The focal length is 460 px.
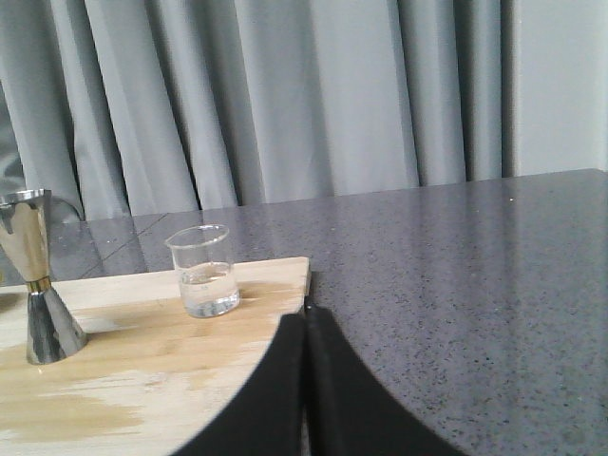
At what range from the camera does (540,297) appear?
35.6 cm

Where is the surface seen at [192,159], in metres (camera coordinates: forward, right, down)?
(0.777, -0.192, -0.099)

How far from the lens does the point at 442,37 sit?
2.193ft

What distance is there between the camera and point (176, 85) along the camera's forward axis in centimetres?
75.6

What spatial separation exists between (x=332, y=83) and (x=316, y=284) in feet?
1.304

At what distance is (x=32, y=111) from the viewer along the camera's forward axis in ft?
2.500

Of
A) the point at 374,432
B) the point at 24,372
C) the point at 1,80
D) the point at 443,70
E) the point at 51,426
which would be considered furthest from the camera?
the point at 1,80

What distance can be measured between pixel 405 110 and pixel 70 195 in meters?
0.579

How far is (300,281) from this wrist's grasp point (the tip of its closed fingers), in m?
0.283

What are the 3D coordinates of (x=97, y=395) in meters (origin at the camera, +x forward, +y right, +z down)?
(0.279, -0.125, 0.106)

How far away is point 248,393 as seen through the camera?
78 millimetres

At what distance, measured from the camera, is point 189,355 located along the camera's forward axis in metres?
0.309

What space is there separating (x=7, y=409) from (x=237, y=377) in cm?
13.6

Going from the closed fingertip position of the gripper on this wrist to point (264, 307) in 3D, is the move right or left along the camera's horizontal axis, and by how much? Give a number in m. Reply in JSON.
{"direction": "left", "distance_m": 0.034}

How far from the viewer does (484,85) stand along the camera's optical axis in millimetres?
692

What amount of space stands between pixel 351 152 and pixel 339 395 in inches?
26.93

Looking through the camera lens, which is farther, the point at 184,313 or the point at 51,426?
the point at 184,313

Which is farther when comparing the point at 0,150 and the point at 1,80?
the point at 0,150

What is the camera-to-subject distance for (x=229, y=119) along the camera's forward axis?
0.768 metres

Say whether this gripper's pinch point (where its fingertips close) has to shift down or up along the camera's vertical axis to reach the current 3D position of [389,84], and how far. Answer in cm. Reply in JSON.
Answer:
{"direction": "up", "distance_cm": 23.1}

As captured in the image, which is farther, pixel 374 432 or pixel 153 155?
pixel 153 155

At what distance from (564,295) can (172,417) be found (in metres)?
0.290

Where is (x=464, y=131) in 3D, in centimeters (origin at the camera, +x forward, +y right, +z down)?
(73.0, 24.4, -13.5)

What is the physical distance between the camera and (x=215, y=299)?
1.174 feet

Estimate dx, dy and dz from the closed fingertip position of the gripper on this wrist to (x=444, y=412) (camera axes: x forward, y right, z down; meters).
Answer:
(0.131, 0.072, 0.071)

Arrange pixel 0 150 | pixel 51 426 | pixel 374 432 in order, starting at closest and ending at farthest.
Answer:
pixel 374 432 < pixel 51 426 < pixel 0 150

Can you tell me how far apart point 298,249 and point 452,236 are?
0.172 m
